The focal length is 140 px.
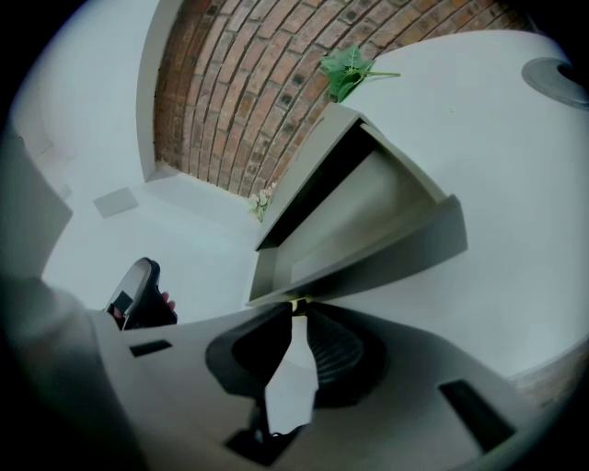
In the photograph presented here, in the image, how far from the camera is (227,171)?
0.582 m

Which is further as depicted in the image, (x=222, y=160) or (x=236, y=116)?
(x=222, y=160)

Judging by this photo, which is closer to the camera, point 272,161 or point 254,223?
point 272,161

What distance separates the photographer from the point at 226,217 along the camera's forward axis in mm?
615

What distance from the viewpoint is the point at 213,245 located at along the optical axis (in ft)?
2.031

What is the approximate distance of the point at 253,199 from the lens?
56.1 cm

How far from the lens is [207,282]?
0.541m

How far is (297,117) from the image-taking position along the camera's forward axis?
0.402 metres

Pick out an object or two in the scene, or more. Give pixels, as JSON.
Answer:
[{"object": "small brass knob", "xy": [295, 301]}]

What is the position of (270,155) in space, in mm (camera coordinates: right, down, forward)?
(-121, -322, 518)

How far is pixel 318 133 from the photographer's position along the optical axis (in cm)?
15.3

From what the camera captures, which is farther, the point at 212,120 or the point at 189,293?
the point at 189,293

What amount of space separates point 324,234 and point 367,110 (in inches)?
8.44

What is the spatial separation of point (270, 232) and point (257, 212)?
1.439ft

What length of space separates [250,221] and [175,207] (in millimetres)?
367

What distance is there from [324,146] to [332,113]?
0.255 feet

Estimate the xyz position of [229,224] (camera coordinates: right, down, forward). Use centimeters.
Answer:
(-32.7, -4.1, 60.7)

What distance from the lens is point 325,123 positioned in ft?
0.482
